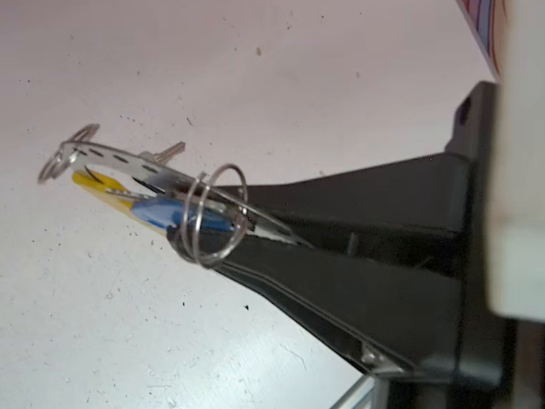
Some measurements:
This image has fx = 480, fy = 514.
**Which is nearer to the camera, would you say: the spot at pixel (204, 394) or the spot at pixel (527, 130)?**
The spot at pixel (527, 130)

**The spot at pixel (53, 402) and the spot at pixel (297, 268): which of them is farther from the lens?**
The spot at pixel (53, 402)

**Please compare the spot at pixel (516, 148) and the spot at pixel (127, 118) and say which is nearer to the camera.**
The spot at pixel (516, 148)

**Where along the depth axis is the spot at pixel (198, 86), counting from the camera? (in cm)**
46.6 centimeters

